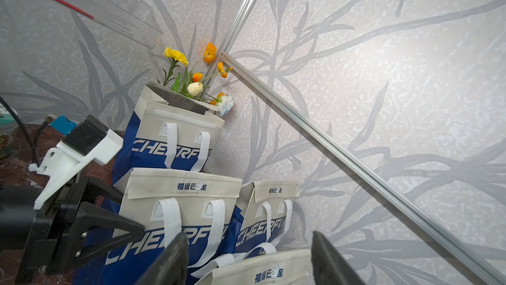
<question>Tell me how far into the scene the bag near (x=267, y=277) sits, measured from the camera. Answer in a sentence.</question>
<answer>The bag near (x=267, y=277) appears at a camera distance of 9.8 inches.</answer>
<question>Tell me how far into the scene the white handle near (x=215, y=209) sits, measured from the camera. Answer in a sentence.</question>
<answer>The white handle near (x=215, y=209) appears at a camera distance of 13.1 inches.</answer>
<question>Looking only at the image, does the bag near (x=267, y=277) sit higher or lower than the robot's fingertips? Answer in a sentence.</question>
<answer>The bag near (x=267, y=277) is lower in the image.</answer>
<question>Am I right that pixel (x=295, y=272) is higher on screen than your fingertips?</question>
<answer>No.</answer>
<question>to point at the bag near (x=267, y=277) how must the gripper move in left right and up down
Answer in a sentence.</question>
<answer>The end effector points straight at the bag near (x=267, y=277) after shifting 0.9 inches right and 7.2 inches down.</answer>
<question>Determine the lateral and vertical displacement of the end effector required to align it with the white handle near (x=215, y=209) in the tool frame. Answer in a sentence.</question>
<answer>To line the gripper up with the white handle near (x=215, y=209) in its own frame, it should move 2.3 inches left and 6.9 inches down.</answer>
